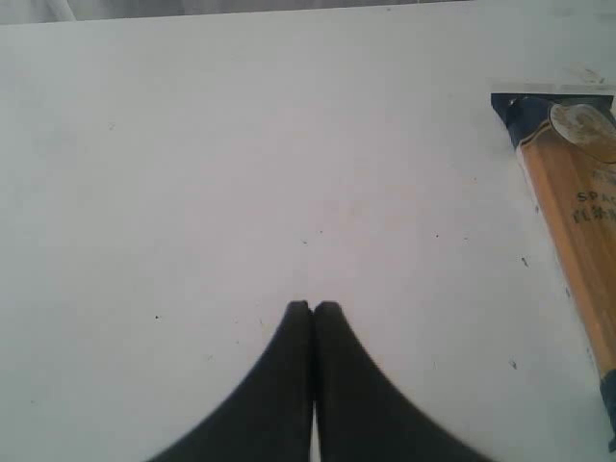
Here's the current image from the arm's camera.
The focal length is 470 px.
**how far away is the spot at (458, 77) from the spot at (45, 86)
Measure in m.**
0.462 m

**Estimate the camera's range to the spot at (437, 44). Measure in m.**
0.547 m

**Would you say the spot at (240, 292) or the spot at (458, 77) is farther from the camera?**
the spot at (458, 77)

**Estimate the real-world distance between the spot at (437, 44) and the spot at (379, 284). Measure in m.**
0.350 m

